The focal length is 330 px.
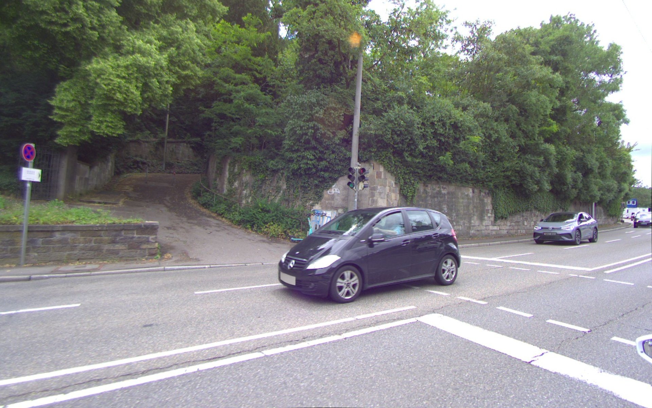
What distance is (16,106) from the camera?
1290 cm

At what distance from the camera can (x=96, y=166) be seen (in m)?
18.1

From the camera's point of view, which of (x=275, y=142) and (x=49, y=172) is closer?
(x=49, y=172)

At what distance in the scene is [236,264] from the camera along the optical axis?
9294mm

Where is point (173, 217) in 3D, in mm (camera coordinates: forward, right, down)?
(14087, -6517, 428)

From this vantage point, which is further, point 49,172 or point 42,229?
point 49,172

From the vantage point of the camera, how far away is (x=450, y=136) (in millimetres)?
16498

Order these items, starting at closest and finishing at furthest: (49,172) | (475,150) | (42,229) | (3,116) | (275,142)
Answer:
(42,229)
(3,116)
(49,172)
(475,150)
(275,142)

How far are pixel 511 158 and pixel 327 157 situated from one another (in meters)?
12.0

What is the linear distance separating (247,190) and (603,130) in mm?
31940

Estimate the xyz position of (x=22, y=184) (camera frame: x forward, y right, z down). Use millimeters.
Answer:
(13822, -12653, -854)

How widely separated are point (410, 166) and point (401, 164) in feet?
1.62

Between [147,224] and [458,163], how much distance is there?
1403cm

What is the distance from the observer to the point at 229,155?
696 inches

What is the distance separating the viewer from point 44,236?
8725 mm

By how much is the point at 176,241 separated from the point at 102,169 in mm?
12636

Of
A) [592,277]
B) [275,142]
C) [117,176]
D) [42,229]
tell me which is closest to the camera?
[592,277]

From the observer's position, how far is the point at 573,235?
1661cm

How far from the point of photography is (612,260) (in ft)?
31.3

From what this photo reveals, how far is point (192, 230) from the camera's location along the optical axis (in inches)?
500

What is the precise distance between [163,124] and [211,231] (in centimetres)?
2482

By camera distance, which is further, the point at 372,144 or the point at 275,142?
the point at 275,142

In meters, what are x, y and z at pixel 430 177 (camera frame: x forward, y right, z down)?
(16.85, 5.11, -1.38)
